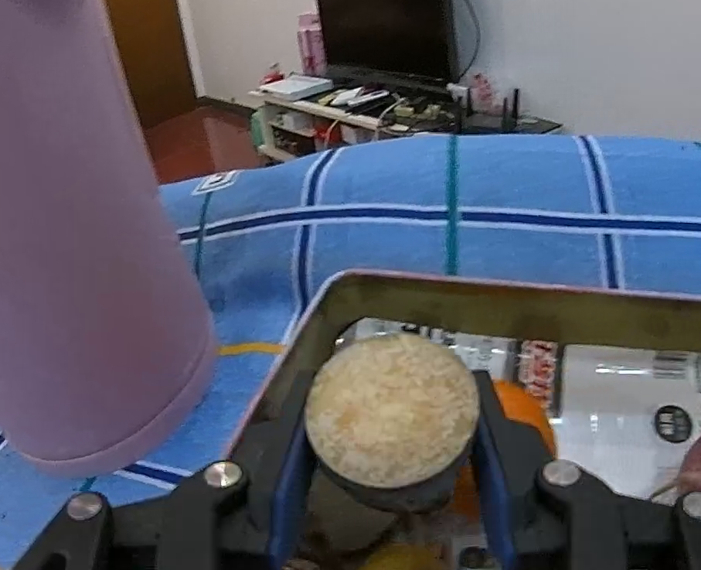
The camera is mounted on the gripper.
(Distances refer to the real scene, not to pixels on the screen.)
[INFO] Euclidean distance pixel [295, 564] to pixel [165, 121]: 174.0 inches.
[INFO] true distance pixel [237, 29] to pixel [229, 312]: 130.3 inches.
[INFO] pixel [647, 242] depth from viewpoint: 8.0 inches.
[INFO] pixel [195, 57] depth beyond pixel [546, 377]: 142.2 inches.
